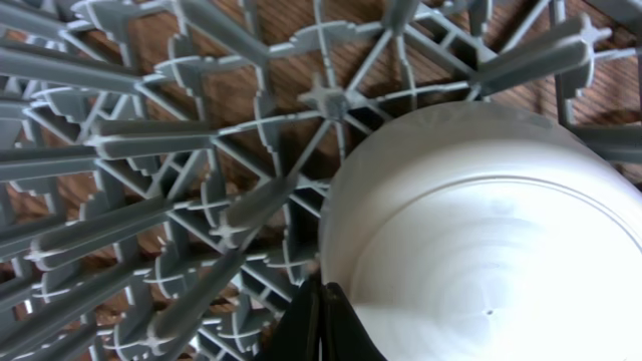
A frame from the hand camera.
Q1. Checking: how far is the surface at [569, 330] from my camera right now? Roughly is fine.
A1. The camera depth at the surface at [569, 330] is 8 cm.

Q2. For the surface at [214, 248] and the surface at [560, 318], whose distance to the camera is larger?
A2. Given the surface at [214, 248] and the surface at [560, 318], the farther one from the lens is the surface at [214, 248].

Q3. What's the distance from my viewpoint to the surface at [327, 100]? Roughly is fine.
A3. From the lens, the surface at [327, 100] is about 17 cm away.

